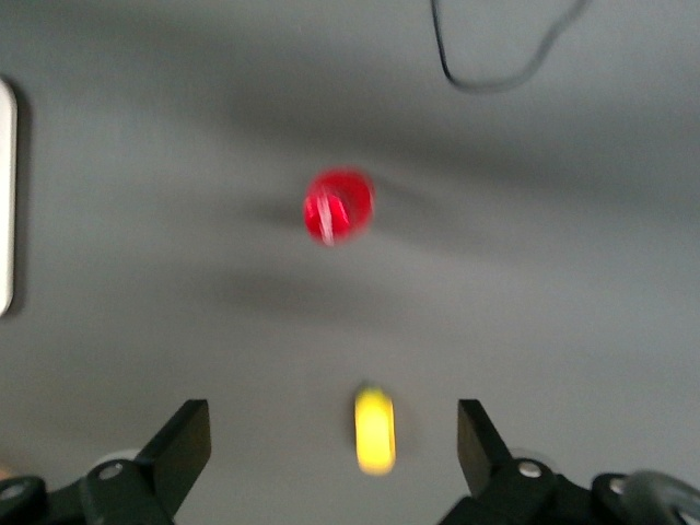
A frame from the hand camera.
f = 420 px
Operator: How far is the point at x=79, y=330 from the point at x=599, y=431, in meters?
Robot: 0.593
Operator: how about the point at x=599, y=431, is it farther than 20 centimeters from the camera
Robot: yes
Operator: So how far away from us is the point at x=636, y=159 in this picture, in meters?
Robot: 0.399
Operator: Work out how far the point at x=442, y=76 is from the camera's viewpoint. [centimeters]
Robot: 39.0
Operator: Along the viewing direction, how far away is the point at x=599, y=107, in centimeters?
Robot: 39.0
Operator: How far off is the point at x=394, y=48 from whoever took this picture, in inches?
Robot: 15.2
